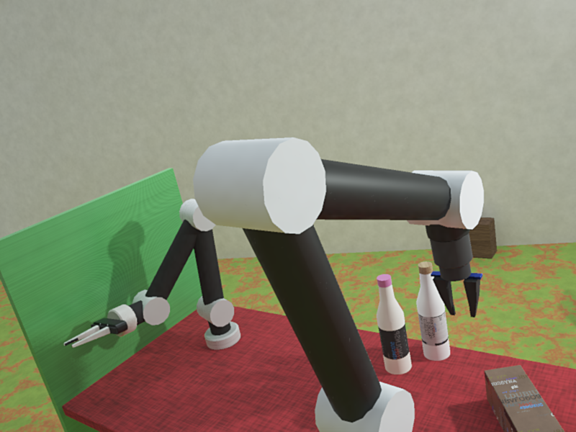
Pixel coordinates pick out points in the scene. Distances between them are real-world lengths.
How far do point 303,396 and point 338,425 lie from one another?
15.83 inches

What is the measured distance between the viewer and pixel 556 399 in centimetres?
102.4

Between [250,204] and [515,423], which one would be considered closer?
[250,204]

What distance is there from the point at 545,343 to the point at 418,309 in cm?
146.7

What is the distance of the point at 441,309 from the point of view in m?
1.174

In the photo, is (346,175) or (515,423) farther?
(515,423)

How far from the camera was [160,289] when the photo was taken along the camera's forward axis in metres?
1.379

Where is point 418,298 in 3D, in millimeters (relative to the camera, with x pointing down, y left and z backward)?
(186, -294, -1189)

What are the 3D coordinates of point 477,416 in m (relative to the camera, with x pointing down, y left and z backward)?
(0.390, -0.367, -1.026)

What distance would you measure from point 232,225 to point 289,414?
667 millimetres

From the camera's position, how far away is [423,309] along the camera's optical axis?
3.867 ft

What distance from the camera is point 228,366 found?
1.365 metres

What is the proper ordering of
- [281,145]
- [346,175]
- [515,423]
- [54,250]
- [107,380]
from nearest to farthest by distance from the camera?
1. [281,145]
2. [346,175]
3. [515,423]
4. [54,250]
5. [107,380]

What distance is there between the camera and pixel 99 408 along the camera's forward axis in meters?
1.307

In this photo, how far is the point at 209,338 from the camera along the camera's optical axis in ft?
4.747

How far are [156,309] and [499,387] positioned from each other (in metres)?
0.840

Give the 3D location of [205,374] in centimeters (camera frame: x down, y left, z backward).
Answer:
(40.6, 21.1, -135.0)

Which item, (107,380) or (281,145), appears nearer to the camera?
(281,145)

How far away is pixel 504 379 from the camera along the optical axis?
1.007m

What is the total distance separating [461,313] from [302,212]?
232.5 cm

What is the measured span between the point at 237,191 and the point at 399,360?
30.05 inches

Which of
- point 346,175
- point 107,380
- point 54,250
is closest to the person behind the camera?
point 346,175

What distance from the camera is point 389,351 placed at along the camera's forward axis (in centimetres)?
117.8
